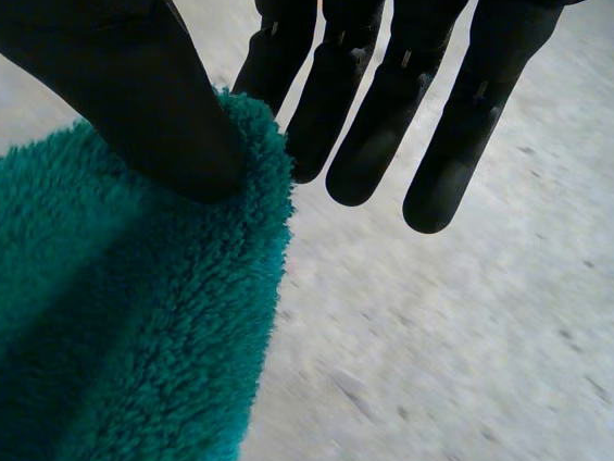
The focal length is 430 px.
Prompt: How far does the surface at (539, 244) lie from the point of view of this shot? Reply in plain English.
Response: The camera is 65.4 cm from the surface at (539, 244).

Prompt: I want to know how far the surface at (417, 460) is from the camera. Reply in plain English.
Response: I'd estimate 50.1 cm.

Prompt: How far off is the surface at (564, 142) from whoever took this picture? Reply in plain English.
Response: About 75.3 cm from the camera.

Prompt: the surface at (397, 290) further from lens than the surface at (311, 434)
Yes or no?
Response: Yes.

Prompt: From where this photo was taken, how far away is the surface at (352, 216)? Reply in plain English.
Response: It's about 62.7 cm away.

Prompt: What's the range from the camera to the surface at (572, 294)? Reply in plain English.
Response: I'd estimate 62.5 cm.

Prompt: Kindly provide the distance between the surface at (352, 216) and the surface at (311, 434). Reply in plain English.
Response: Looks like 29.2 cm.

